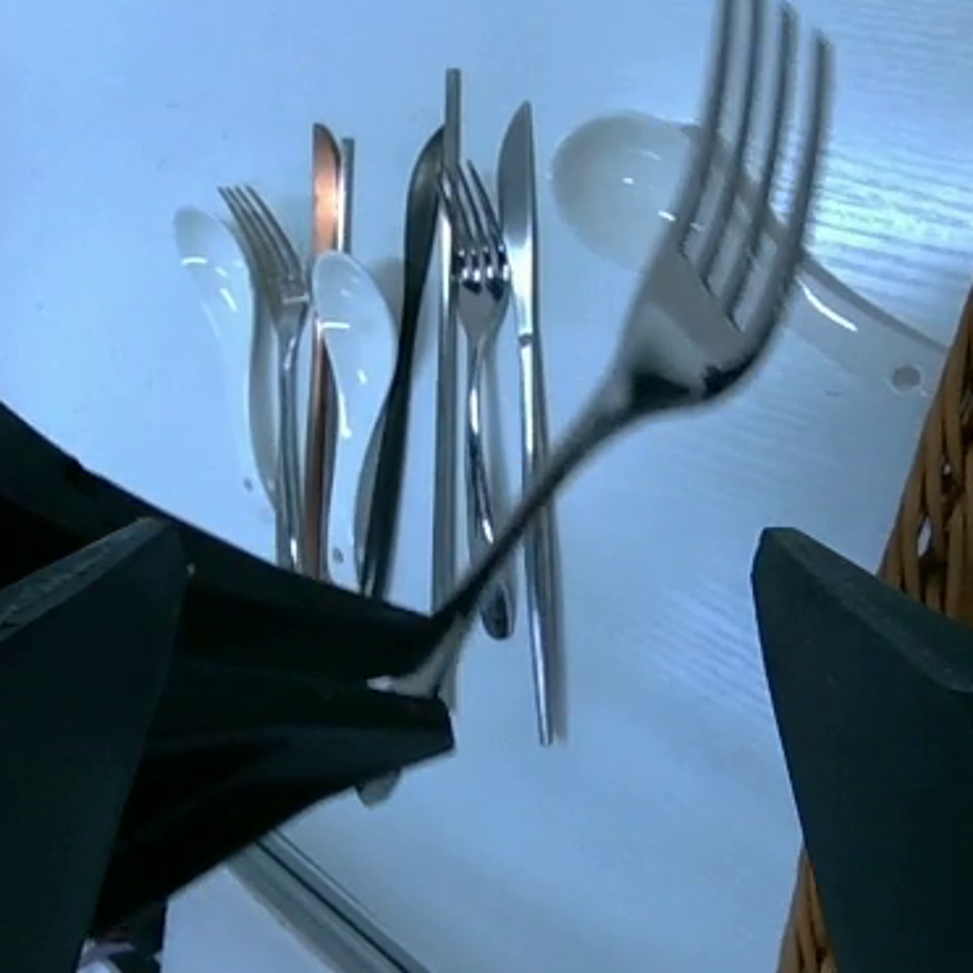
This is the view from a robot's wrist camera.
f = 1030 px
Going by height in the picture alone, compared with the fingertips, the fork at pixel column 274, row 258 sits higher.
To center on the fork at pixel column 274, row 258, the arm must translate left.
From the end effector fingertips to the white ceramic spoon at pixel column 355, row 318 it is 9.5 inches.
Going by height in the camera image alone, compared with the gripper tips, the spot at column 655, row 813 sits lower.
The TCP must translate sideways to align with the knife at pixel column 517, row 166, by 0.4 inches to the right.
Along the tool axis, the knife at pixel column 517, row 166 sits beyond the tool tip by 8.0 inches.
